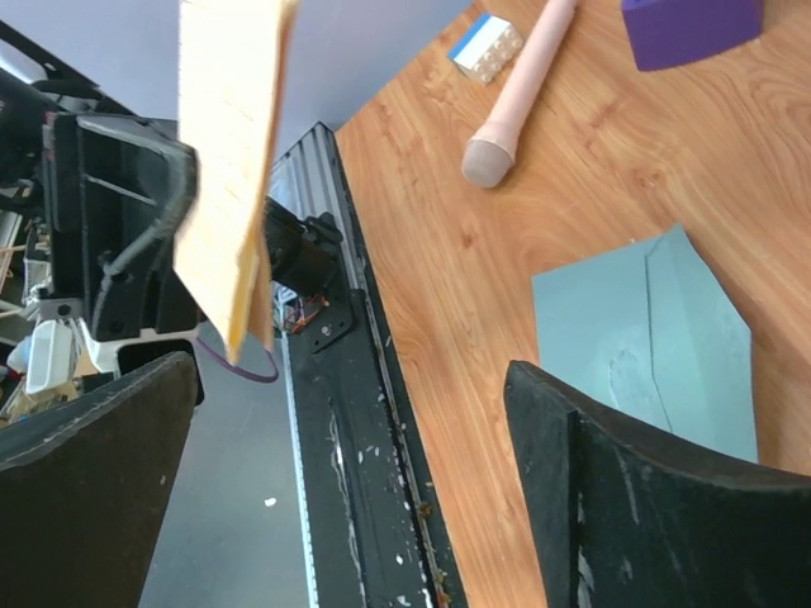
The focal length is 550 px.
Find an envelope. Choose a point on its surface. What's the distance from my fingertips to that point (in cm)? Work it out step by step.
Where the fingertips would meet: pixel (347, 367), depth ~ 14.9 cm
Envelope: pixel (645, 336), depth ~ 39.0 cm
Ahead = object depth - fingertip depth = 39.0 - 14.9 = 24.1 cm
Right of the fingertips ~ 20.5 cm
Down from the fingertips ~ 0.7 cm
Straight-line distance = sqrt(ahead**2 + right**2 + down**2) = sqrt(24.1**2 + 20.5**2 + 0.7**2) = 31.6 cm
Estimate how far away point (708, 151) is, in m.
0.414
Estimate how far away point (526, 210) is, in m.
0.512
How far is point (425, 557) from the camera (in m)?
0.441
